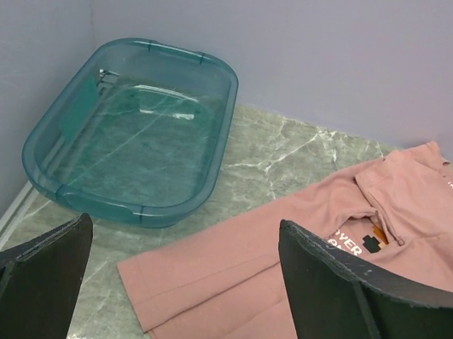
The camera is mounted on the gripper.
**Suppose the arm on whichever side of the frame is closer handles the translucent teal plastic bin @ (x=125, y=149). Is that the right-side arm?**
No

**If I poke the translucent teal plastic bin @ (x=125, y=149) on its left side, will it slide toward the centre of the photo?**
Yes

